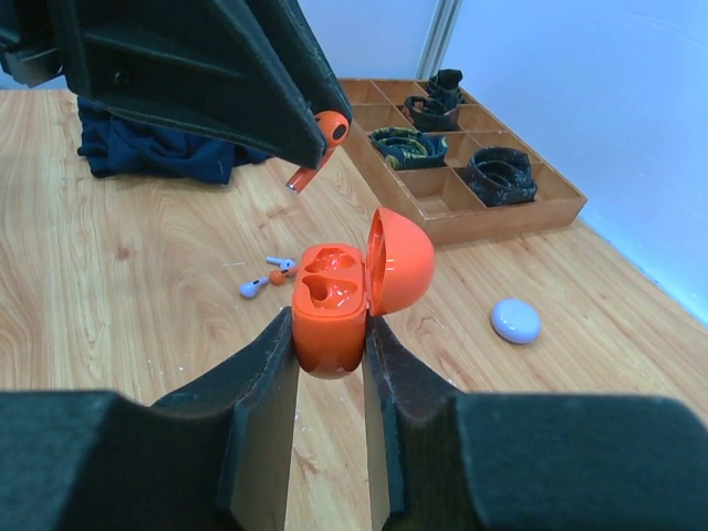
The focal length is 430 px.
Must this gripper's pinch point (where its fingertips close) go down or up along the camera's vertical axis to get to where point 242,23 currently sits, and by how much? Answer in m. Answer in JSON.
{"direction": "up", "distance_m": 0.089}

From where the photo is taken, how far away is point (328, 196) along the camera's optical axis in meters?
0.542

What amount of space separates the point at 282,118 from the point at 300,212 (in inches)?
14.54

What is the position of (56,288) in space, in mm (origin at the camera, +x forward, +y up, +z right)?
(371, -22, -256)

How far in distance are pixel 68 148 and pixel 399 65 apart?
1.998 ft

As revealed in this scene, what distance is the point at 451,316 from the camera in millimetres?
440

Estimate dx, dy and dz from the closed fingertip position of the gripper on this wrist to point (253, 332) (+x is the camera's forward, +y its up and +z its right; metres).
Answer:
(0.231, -0.042, -0.079)

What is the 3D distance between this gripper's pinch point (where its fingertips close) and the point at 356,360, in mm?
32

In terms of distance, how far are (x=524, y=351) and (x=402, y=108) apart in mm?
408

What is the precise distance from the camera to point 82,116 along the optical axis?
1.738ft

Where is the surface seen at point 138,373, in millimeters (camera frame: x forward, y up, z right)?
(333, -86, -165)

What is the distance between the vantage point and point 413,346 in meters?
0.403

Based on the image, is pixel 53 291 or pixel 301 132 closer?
pixel 301 132

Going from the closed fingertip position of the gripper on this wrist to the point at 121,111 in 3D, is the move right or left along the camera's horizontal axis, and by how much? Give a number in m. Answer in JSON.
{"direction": "left", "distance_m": 0.070}

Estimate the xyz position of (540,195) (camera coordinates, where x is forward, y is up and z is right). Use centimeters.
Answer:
(61.9, 9.7, 27.4)

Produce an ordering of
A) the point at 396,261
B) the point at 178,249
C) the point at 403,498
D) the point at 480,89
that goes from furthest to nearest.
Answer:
the point at 480,89, the point at 178,249, the point at 396,261, the point at 403,498

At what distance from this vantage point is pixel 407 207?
49.7 cm

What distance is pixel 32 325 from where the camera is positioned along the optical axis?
1.124 ft

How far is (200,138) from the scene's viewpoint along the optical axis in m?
0.495

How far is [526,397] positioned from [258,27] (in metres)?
0.131

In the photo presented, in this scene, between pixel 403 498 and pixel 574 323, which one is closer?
pixel 403 498

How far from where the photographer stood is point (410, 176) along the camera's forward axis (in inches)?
21.12

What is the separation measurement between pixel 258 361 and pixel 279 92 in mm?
84

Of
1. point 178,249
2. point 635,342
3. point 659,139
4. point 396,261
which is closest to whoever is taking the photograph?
point 396,261

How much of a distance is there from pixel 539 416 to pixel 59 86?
0.760m

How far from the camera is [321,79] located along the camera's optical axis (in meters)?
0.151

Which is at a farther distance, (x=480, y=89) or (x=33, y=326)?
(x=480, y=89)
